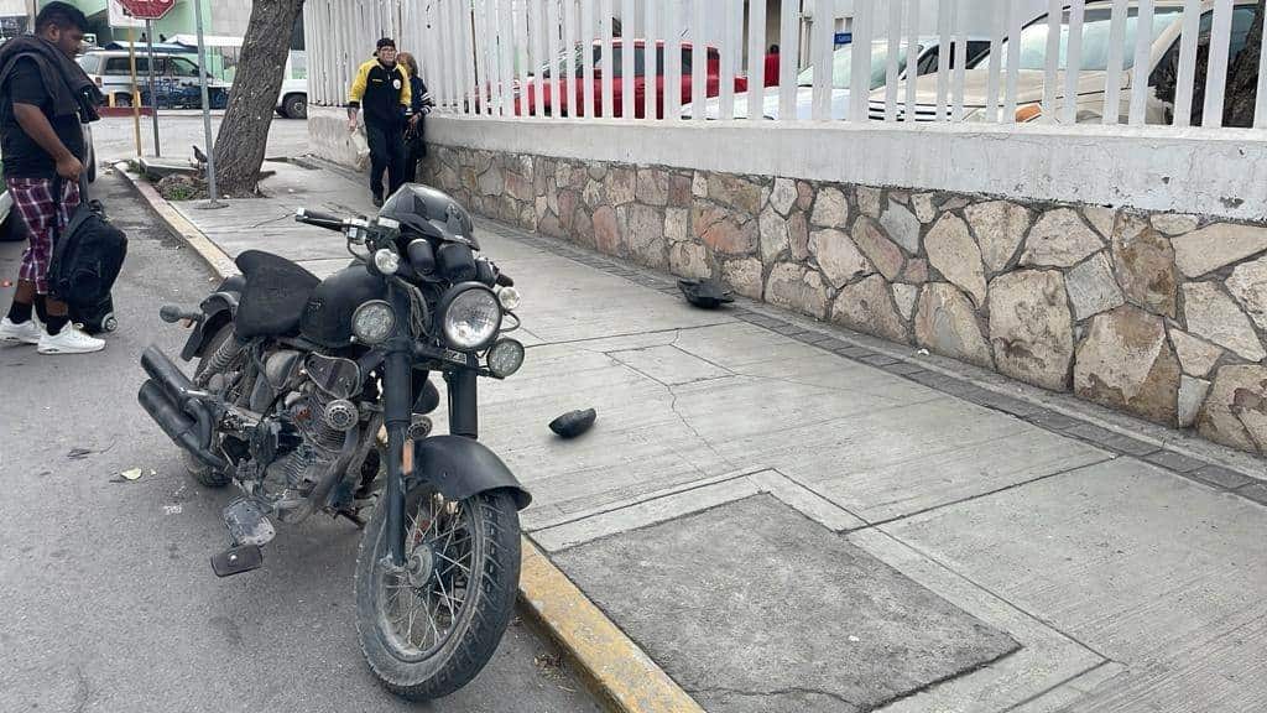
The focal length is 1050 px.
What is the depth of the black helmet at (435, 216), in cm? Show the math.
Endpoints: (382, 206), (479, 247)
Physical size ≈ 31.3 cm
Size in the image = √((479 - 382)² + (247 - 206)²) = 105 px
Distance = focal length × physical size / size in the image = 1050 × 31.3 / 105 = 313.0 cm
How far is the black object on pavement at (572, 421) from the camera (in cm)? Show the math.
Endpoints: (551, 431), (596, 410)
Physical size ≈ 23.1 cm
Size in the image = √((596 - 551)² + (431 - 410)²) = 50 px
Distance = focal length × physical size / size in the image = 1050 × 23.1 / 50 = 485.1 cm
